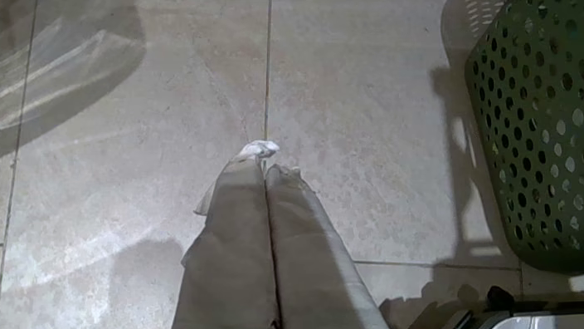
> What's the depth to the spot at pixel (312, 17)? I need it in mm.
The depth is 789 millimetres.
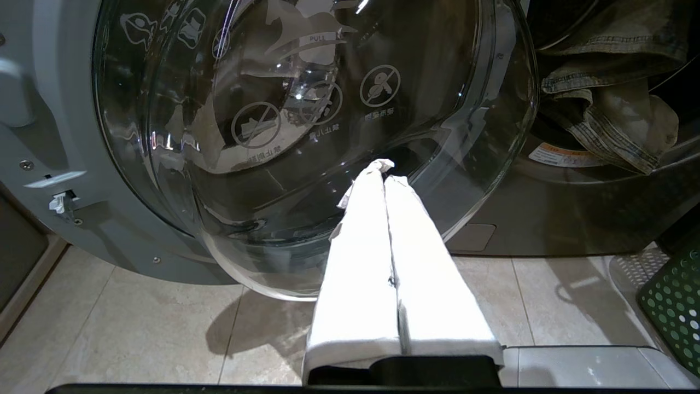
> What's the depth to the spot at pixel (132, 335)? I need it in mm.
The depth is 780 millimetres.
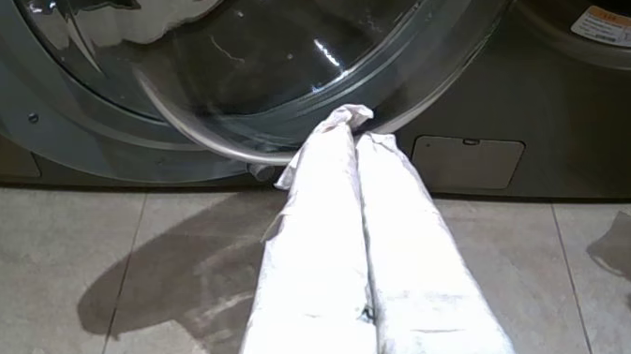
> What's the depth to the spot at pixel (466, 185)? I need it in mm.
The depth is 982 millimetres.
